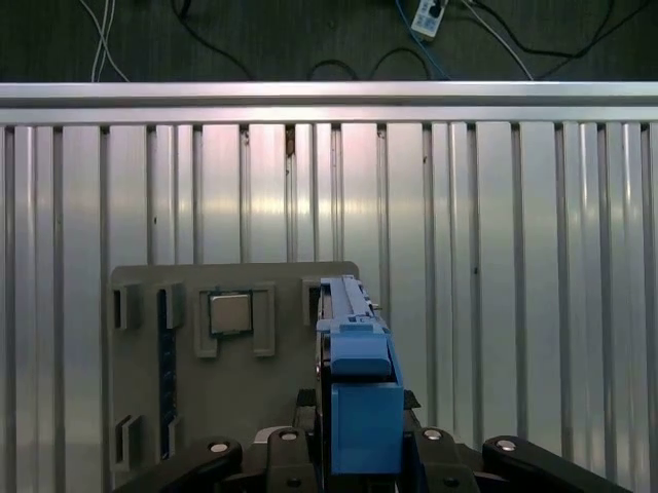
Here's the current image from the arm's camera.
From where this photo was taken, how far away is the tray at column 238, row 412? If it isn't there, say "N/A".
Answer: 0.340 m
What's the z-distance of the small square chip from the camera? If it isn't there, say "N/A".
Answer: 0.332 m
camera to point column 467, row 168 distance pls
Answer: 0.359 m
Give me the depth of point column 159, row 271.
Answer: 0.340 m
